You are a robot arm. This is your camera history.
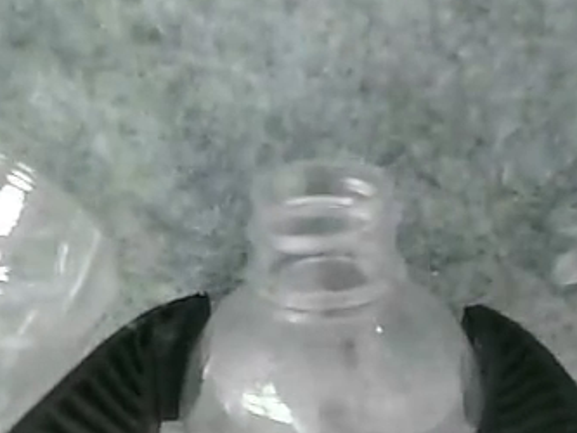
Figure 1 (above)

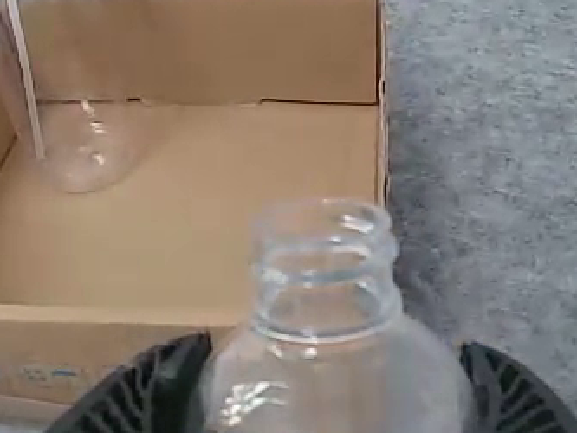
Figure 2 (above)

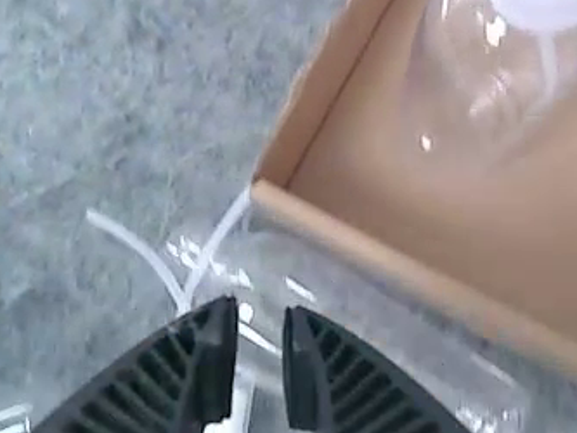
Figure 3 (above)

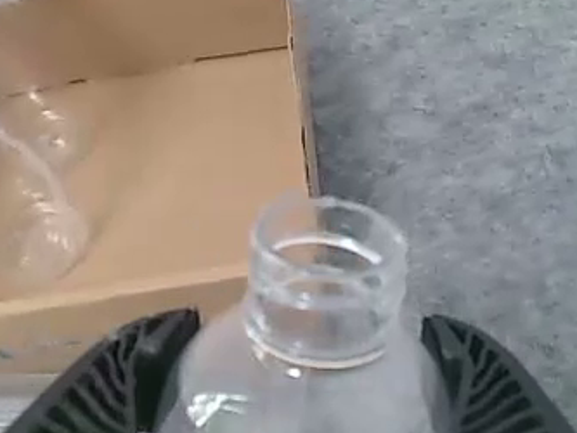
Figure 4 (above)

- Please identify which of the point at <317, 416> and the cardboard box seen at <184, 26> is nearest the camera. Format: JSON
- {"estimate": "point at <317, 416>"}
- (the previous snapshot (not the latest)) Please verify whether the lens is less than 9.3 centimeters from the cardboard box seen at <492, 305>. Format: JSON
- {"estimate": false}
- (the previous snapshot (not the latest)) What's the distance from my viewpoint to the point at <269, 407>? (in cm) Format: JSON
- {"estimate_cm": 25.3}
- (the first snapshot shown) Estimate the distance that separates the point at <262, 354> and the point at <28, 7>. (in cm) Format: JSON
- {"estimate_cm": 6.1}
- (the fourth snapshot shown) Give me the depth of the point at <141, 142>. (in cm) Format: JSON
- {"estimate_cm": 36.1}
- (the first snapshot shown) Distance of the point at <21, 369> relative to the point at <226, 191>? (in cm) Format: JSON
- {"estimate_cm": 4.3}
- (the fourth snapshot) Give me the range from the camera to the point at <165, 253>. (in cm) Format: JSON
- {"estimate_cm": 32.0}
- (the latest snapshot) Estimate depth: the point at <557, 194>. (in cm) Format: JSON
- {"estimate_cm": 30.4}
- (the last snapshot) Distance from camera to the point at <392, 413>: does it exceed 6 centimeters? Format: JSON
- {"estimate": true}
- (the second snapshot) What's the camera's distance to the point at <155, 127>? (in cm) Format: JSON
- {"estimate_cm": 33.2}
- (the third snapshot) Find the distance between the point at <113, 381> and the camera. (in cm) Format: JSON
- {"estimate_cm": 11.2}
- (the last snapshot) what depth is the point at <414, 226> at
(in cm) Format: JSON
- {"estimate_cm": 30.8}
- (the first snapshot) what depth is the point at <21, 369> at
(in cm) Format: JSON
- {"estimate_cm": 12.5}
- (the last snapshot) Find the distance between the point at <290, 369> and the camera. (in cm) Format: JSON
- {"estimate_cm": 11.0}
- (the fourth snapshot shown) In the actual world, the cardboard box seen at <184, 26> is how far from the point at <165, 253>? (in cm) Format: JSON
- {"estimate_cm": 10.1}
